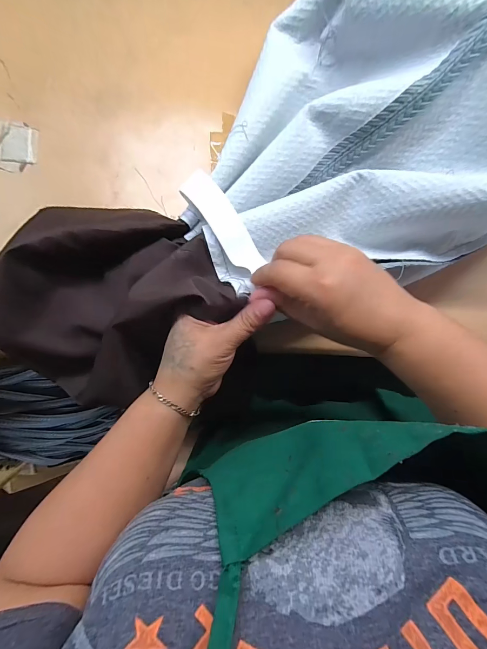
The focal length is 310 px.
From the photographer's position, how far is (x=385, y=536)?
0.153 metres

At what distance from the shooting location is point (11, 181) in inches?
14.13

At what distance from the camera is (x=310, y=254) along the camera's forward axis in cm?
21.0

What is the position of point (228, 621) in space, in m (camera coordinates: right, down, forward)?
(-0.006, 0.132, 0.123)

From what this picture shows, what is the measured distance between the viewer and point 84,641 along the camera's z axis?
0.132 meters

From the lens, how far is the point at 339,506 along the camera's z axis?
17.2 centimetres

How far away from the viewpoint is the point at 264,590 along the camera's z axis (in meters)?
0.140

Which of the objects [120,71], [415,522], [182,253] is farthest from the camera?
[120,71]

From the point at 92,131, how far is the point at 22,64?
0.321 ft

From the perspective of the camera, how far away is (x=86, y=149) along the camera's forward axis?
0.359m

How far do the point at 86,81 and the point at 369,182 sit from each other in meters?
0.319

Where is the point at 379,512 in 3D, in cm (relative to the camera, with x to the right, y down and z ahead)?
(8.1, 11.3, 16.6)

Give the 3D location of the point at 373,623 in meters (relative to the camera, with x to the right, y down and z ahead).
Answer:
(0.060, 0.138, 0.124)

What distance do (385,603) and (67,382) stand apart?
14.49 inches

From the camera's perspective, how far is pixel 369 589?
5.25 inches

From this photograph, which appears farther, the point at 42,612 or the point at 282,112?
the point at 282,112

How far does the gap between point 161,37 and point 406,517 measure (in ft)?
1.599

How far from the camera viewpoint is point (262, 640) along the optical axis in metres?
0.124

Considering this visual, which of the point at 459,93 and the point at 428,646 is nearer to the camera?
the point at 428,646

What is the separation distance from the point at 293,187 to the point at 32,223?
24.7 centimetres

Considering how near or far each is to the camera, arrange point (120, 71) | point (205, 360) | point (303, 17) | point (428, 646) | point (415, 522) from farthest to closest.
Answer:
point (120, 71) → point (303, 17) → point (205, 360) → point (415, 522) → point (428, 646)

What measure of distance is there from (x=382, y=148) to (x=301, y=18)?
5.56 inches

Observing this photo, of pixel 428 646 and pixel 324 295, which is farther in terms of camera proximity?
pixel 324 295
